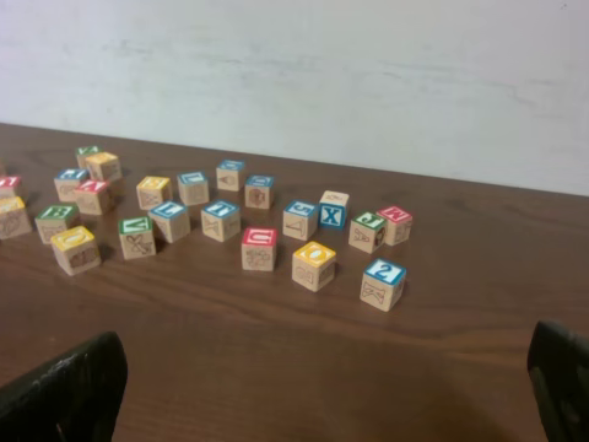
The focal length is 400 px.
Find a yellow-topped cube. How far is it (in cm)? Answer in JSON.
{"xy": [313, 257], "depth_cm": 36.3}
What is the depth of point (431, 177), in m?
0.61
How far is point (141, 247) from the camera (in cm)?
38.7
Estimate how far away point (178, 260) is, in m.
0.39
